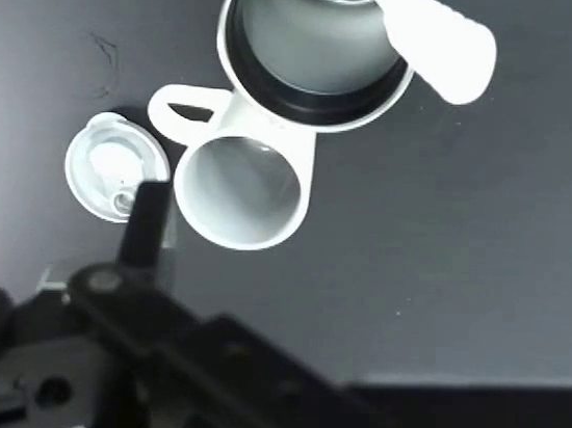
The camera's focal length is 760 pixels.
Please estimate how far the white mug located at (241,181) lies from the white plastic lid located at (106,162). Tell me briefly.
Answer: About 5.8 inches apart.
